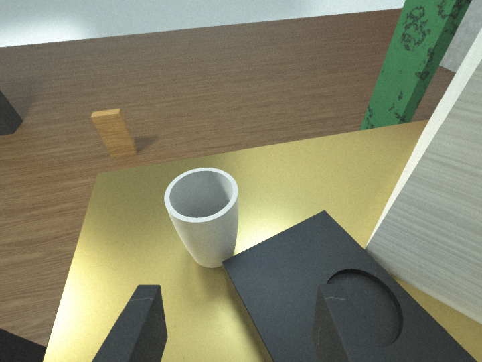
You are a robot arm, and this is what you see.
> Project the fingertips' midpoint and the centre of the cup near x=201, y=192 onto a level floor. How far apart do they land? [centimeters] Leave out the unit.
8.3
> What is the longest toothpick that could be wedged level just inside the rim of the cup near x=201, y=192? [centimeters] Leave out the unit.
4.0
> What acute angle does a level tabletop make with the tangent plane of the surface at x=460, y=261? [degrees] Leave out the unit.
90
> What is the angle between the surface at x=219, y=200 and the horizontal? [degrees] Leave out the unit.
86
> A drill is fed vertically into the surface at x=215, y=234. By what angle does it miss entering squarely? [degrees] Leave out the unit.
88
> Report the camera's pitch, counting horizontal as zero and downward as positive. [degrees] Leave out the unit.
45
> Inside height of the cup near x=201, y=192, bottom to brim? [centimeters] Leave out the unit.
6.0
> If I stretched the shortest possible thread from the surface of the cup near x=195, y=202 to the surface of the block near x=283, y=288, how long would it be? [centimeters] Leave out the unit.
0.7
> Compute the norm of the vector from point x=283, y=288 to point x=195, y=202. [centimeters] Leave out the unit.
8.6
